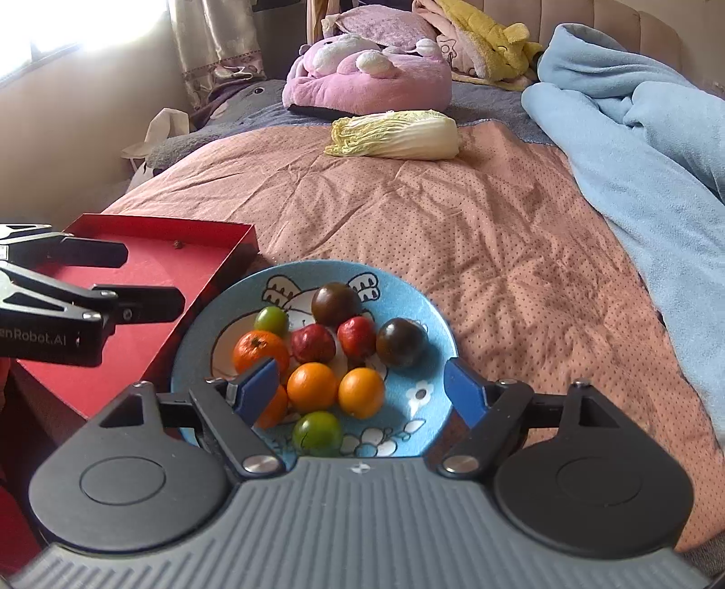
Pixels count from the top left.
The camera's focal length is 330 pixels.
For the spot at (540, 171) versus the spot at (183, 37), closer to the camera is the spot at (540, 171).
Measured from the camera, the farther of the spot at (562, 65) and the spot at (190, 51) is the spot at (190, 51).
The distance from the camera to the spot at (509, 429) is 6.8 centimeters.
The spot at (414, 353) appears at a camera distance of 22.9 centimeters.
